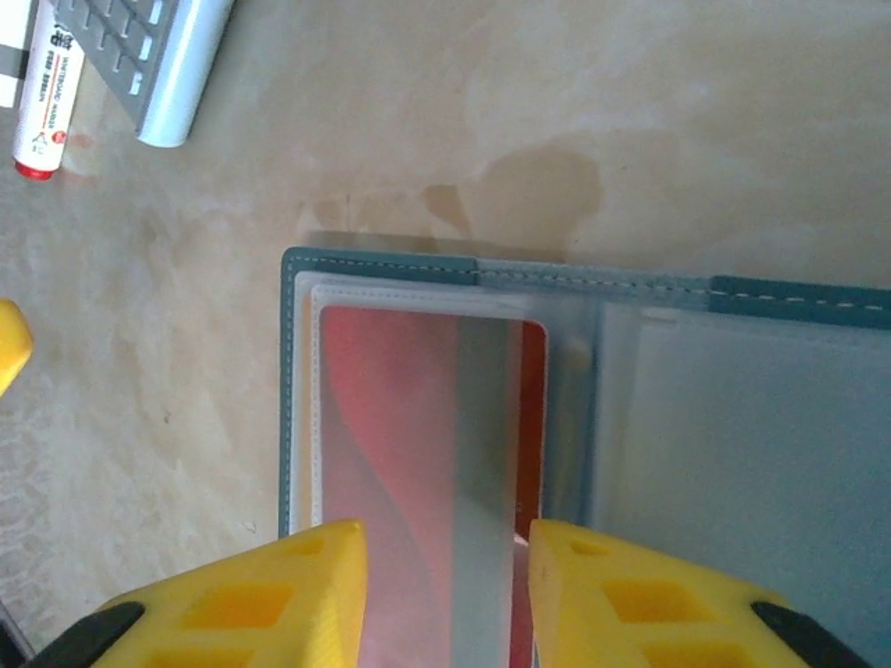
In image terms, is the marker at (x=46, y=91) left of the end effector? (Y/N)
Y

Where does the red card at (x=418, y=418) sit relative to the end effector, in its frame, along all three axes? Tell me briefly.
Should be 6 mm left, 7 mm up and 29 mm forward.

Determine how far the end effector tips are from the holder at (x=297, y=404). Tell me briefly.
It measures 66 mm.

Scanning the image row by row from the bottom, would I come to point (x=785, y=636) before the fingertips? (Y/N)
Y.

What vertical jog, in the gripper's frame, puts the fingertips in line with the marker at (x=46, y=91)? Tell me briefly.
The marker at (x=46, y=91) is 68 mm up.

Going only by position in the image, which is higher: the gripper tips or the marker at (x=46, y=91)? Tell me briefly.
The marker at (x=46, y=91) is higher in the image.

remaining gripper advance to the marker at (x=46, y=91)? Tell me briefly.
Roughly 162 mm ahead of the tips.

